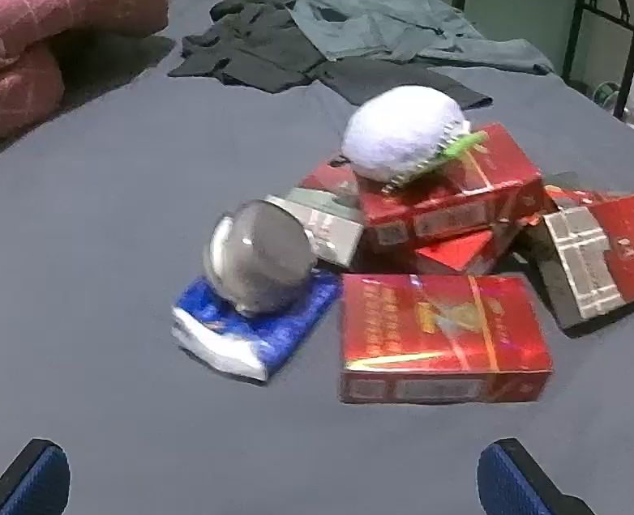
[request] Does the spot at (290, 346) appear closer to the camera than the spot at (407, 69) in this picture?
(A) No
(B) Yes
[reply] B
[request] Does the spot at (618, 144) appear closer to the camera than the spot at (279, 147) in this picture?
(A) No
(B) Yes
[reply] A
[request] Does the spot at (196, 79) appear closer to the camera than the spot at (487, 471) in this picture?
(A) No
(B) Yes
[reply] A
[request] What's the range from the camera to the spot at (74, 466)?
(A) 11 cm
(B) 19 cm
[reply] B
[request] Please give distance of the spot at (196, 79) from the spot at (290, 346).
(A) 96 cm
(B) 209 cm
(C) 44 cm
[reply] C
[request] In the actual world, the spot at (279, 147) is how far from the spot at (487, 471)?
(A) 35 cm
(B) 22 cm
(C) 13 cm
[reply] A
